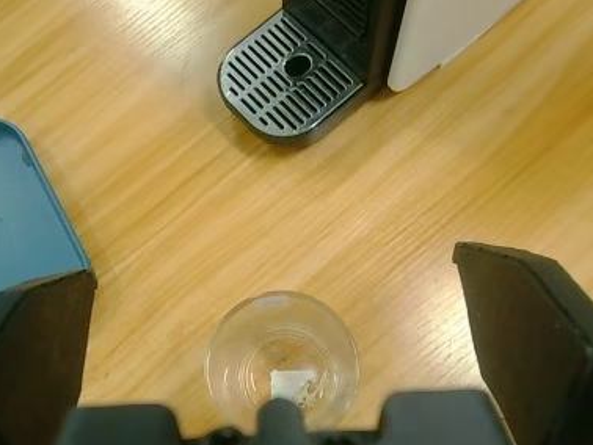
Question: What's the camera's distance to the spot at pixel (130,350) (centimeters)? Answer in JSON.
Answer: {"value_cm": 28.8}

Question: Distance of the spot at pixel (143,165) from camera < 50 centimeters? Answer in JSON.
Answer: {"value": true}

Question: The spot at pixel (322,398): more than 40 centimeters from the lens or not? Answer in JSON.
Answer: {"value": false}

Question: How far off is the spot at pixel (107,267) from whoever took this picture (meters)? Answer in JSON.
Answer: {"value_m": 0.311}

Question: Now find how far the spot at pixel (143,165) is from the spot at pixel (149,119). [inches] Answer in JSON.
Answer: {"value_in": 1.4}

